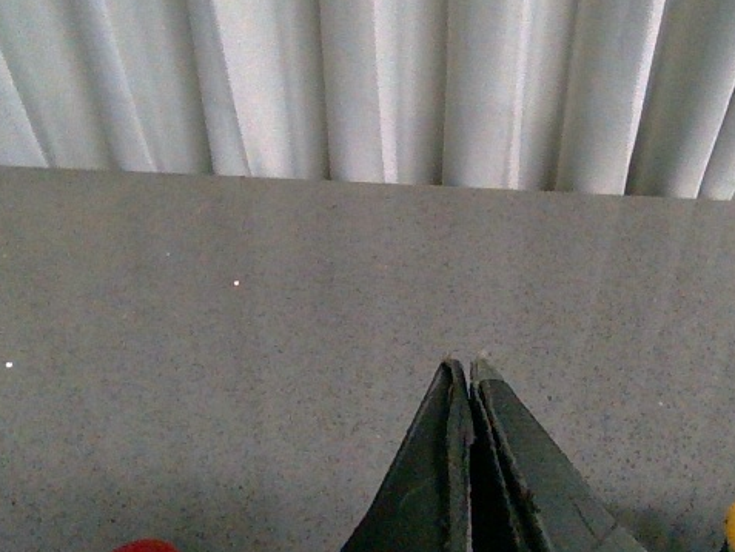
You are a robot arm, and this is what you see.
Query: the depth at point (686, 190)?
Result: 66.9 centimeters
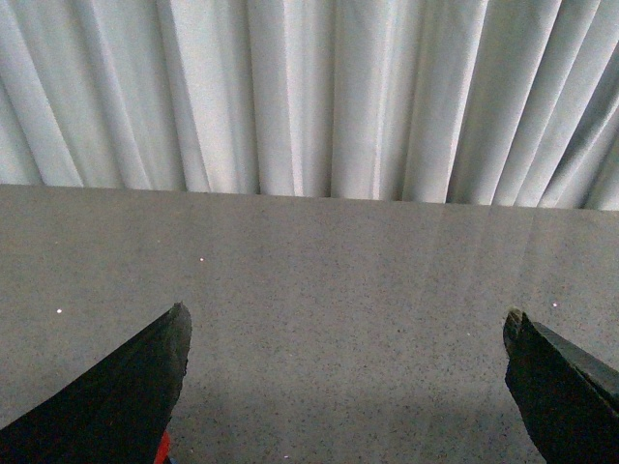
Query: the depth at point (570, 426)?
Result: 7.7 centimeters
